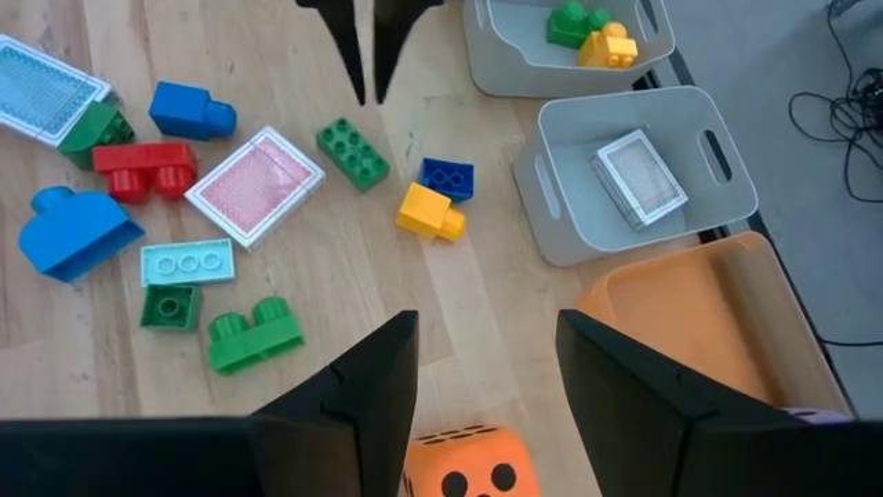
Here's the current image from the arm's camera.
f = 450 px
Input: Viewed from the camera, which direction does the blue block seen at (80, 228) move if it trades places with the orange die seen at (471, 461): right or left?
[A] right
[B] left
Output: [A] right
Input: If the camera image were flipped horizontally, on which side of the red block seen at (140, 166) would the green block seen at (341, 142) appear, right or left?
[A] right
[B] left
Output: [B] left
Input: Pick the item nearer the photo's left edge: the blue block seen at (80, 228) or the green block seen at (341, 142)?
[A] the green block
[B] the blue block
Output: [B] the blue block
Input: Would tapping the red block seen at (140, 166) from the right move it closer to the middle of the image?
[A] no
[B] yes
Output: [A] no
